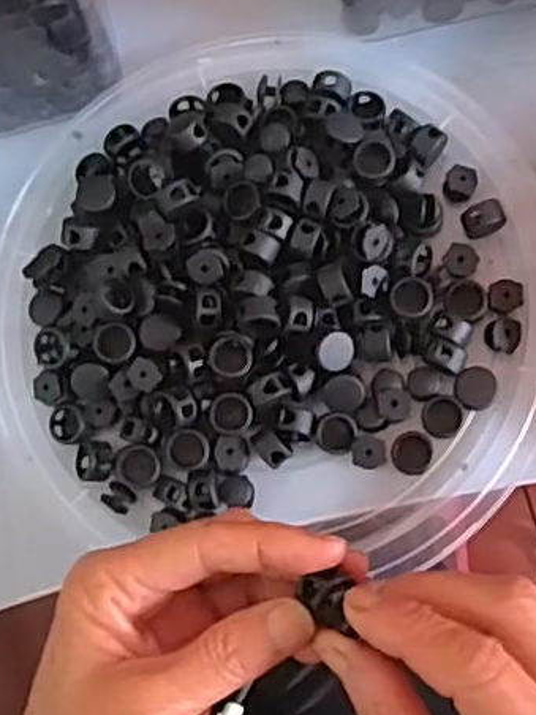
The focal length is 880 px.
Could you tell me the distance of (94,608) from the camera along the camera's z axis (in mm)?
265

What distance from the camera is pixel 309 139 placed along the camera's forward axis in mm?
371

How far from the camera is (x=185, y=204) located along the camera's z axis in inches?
14.26

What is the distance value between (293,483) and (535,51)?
213 millimetres

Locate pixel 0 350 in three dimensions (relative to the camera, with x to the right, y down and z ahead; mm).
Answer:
(-113, -3, 379)

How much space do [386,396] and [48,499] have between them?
14.6cm

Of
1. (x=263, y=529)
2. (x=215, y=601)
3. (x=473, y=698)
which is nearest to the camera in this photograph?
(x=473, y=698)

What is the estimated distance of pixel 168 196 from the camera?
0.362 meters

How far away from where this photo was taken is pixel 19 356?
377mm

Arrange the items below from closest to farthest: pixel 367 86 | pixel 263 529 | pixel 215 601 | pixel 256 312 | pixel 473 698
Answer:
pixel 473 698 < pixel 263 529 < pixel 215 601 < pixel 256 312 < pixel 367 86

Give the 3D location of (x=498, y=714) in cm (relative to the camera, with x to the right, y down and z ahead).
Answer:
(5.7, 8.8, 21.5)

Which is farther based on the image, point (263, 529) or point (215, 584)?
point (215, 584)

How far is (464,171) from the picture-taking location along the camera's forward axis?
1.195ft

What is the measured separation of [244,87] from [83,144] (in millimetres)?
75

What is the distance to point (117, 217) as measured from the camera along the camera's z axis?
37.4 cm

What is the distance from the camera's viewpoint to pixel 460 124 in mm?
370

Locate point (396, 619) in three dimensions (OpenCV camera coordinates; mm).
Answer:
(35, 71, 237)

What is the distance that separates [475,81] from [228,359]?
0.529ft

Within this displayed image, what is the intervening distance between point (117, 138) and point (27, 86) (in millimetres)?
42

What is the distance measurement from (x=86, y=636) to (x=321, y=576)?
0.236 feet

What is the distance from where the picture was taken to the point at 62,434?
0.376m

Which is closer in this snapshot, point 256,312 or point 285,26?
point 256,312

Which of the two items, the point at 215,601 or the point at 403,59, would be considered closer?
the point at 215,601
